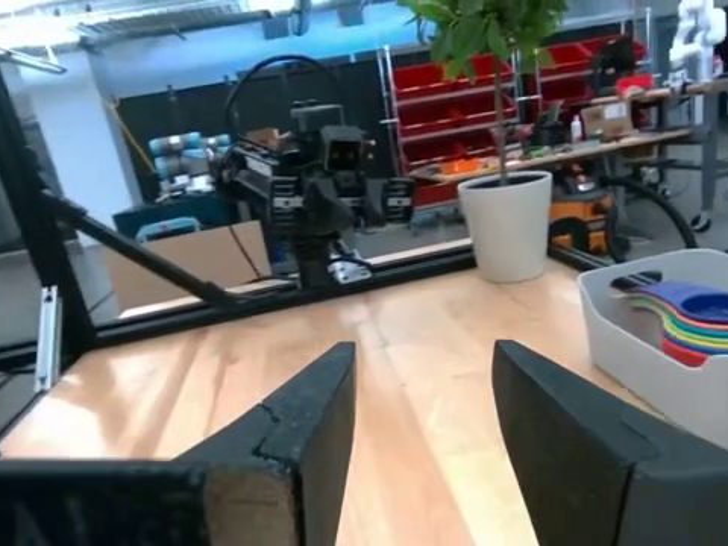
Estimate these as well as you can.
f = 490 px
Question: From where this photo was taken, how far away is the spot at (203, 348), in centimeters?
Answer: 62.7 centimeters.

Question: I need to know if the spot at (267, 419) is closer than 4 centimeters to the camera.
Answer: No.

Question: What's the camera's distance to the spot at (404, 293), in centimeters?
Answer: 70.7 centimeters.

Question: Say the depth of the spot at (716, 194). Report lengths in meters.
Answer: 3.395 meters.

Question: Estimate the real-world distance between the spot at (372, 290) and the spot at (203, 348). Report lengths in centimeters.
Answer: 25.6 centimeters.

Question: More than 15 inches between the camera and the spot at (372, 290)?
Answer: Yes.

